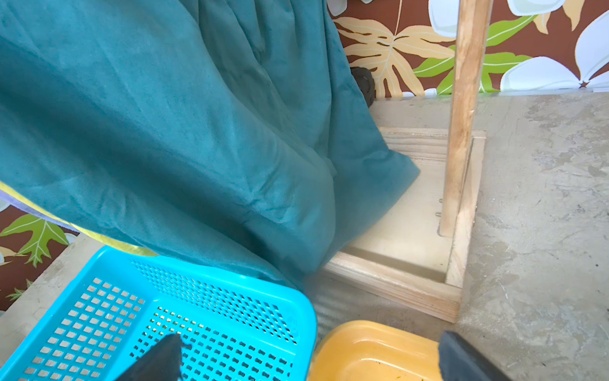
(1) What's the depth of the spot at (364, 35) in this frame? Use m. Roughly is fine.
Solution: roughly 0.53 meters
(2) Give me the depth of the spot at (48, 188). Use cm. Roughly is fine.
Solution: roughly 14 centimeters
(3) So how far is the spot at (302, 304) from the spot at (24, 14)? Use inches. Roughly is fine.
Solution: roughly 9 inches
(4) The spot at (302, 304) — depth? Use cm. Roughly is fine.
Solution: roughly 23 centimeters
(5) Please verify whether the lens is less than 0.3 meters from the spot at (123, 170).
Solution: yes
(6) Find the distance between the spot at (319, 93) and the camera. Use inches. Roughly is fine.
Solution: roughly 14 inches
